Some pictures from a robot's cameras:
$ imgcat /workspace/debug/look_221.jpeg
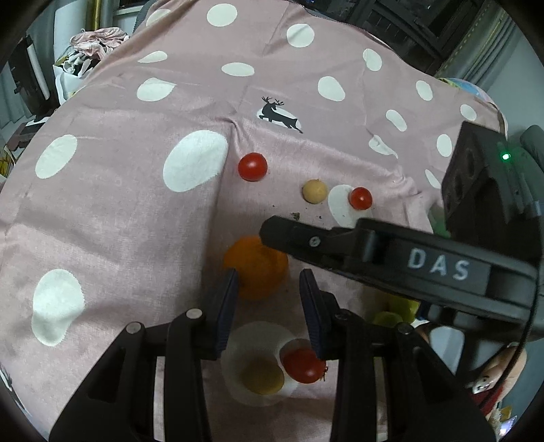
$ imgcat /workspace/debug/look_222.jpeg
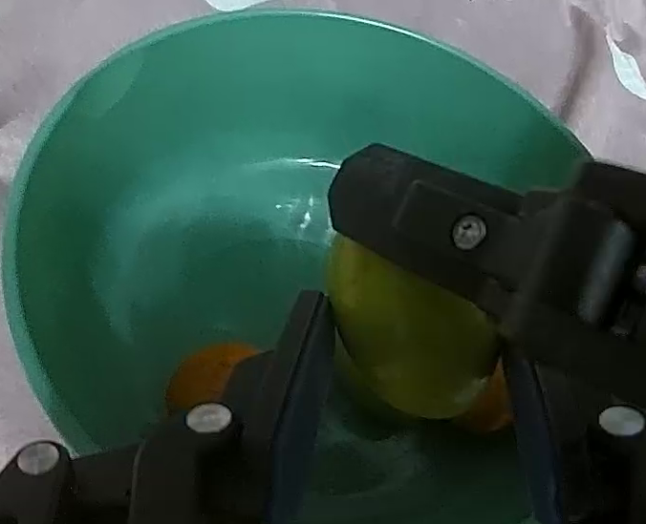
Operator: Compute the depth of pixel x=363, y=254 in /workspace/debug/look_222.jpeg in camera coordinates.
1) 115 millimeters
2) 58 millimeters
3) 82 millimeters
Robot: 1
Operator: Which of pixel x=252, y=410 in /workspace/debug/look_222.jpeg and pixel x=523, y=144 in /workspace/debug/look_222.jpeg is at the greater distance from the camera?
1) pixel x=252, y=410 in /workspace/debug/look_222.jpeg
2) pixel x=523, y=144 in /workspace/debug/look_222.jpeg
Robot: 2
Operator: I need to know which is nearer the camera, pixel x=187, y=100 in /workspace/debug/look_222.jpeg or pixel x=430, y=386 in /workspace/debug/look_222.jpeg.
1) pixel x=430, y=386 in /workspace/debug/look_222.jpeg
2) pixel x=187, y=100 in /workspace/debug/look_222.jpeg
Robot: 1
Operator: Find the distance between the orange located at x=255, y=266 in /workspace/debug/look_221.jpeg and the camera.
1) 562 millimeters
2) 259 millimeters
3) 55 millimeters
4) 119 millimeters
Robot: 4
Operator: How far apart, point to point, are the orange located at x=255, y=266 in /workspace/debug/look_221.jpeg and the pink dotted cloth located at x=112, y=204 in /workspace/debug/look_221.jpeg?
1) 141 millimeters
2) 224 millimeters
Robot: 1
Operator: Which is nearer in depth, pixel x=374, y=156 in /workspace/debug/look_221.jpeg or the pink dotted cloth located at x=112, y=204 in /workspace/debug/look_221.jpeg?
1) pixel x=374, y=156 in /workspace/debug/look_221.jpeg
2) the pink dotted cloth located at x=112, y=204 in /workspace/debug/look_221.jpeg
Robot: 2
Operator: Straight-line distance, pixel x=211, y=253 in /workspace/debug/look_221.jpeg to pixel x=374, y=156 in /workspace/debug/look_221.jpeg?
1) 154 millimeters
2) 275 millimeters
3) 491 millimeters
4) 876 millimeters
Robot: 2
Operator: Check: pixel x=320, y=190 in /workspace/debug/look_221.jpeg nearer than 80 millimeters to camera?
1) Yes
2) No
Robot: 2
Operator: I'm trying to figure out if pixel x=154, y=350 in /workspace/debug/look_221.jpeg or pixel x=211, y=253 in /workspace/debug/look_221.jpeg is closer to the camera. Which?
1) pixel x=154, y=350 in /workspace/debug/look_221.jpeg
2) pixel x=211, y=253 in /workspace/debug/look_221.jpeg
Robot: 1
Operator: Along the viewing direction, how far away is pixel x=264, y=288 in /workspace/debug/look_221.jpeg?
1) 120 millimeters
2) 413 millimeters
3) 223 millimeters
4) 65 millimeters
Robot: 1
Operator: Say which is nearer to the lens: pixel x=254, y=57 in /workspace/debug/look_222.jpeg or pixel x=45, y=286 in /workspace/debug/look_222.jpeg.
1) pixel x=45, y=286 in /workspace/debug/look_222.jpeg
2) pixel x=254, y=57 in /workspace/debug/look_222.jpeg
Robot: 1
